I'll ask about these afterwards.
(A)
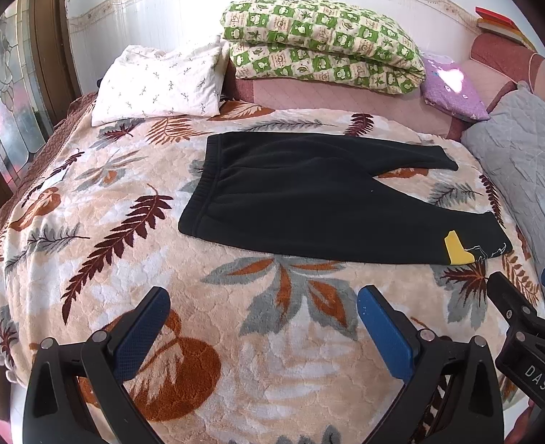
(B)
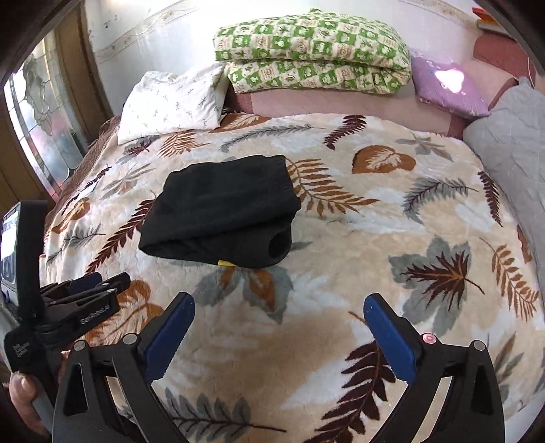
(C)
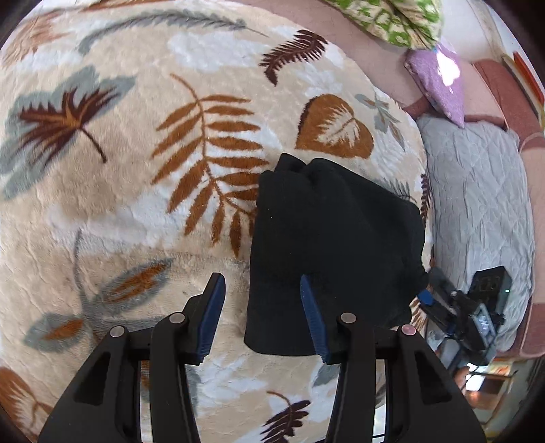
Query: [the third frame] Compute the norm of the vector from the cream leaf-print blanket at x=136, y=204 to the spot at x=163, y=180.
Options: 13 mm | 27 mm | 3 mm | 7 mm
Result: 27 mm
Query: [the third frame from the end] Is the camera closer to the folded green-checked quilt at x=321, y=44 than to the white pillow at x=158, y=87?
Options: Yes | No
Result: Yes
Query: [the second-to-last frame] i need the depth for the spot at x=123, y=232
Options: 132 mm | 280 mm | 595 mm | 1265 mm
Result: 280 mm
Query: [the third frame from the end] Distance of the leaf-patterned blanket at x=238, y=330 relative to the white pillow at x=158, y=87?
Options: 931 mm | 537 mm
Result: 537 mm
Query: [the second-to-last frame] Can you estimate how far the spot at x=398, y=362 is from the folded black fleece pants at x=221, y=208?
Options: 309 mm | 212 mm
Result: 212 mm
